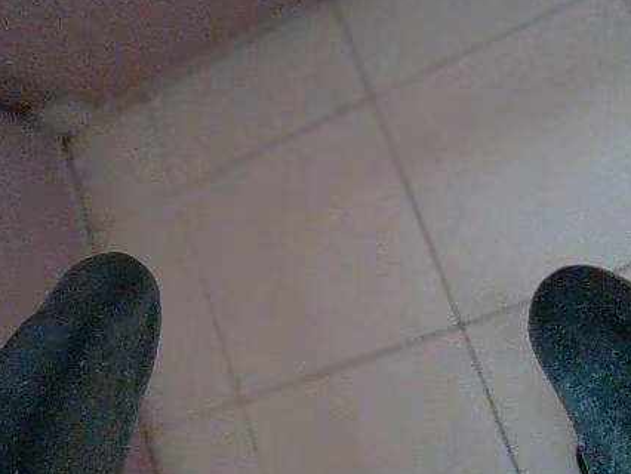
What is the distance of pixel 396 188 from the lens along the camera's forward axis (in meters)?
0.725

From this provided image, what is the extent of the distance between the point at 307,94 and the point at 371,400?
0.391 meters

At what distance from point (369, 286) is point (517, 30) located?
33.9 centimetres

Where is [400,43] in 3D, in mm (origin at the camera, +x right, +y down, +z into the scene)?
(103, -234, 738)

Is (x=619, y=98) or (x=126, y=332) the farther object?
(x=619, y=98)

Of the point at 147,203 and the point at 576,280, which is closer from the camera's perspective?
the point at 576,280

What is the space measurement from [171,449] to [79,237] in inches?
12.53

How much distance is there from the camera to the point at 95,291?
0.084 meters

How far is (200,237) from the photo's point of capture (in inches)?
32.48

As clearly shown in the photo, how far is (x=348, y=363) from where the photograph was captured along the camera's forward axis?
733mm

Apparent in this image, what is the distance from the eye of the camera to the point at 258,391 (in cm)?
77.8

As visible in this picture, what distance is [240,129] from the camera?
812mm

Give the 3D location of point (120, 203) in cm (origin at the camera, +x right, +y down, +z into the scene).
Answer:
(-28.4, -4.8, 88.0)

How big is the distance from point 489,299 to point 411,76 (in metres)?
0.280

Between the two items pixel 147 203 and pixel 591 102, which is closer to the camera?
pixel 591 102

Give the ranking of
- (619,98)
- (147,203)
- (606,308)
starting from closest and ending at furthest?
(606,308)
(619,98)
(147,203)

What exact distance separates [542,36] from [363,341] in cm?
40.5

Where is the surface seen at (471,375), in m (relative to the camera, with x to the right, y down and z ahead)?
(0.176, 0.157, 0.679)

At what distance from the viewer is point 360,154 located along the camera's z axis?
744mm

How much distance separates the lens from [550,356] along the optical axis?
94 millimetres

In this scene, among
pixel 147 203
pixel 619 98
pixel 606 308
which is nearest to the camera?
pixel 606 308

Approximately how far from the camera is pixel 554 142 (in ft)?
2.192

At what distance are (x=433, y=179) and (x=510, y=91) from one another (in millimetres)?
130
